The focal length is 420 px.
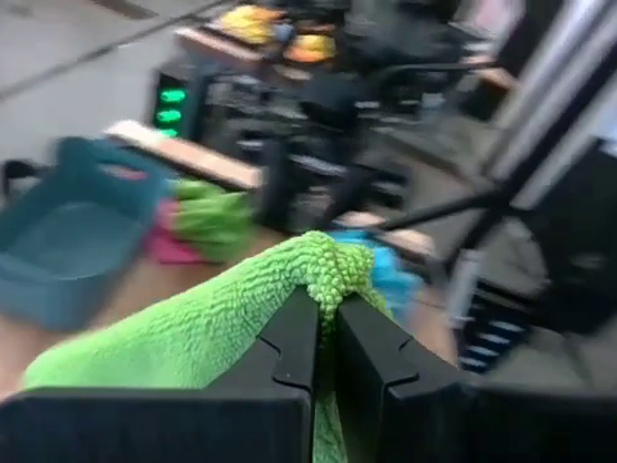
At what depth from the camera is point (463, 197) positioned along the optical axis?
30.28 inches

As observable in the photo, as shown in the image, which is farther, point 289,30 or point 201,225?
point 289,30

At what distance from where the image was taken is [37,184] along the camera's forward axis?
0.576 m

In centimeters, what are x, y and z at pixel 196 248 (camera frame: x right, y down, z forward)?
(-18.6, 2.9, 67.9)

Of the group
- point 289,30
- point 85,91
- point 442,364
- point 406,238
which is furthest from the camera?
point 85,91

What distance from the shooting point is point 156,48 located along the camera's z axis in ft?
12.439

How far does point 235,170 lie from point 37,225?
43.3cm

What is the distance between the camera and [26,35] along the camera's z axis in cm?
309.9

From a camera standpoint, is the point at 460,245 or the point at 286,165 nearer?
the point at 286,165

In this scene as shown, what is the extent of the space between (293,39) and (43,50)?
91.46 inches

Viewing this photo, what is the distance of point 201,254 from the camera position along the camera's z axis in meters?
0.681

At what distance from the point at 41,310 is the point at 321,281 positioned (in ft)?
1.595

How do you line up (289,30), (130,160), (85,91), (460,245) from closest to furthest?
(130,160) < (460,245) < (289,30) < (85,91)

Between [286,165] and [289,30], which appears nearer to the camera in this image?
[286,165]

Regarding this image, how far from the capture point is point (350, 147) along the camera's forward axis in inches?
15.52

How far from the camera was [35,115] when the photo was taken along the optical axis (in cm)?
236.6

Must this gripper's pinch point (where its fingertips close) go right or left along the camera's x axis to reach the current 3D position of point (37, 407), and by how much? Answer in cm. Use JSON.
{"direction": "left", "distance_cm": 2.6}

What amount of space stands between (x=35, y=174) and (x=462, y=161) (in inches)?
160.87

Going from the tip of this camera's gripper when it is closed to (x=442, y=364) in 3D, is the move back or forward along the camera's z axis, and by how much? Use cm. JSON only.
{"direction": "back", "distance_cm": 4.3}

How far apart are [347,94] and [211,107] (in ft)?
7.631

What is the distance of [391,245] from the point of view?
0.892 m

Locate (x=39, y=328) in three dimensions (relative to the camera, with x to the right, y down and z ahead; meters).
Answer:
(-0.331, 0.119, 0.490)

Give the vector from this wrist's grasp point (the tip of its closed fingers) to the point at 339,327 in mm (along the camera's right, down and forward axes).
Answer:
(2, 0, -24)

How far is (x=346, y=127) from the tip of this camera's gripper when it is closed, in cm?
30.1

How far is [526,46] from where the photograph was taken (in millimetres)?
4277

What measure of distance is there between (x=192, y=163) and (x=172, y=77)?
150.6 centimetres

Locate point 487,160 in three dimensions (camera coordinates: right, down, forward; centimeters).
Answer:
(167.9, -67.0, 400.2)
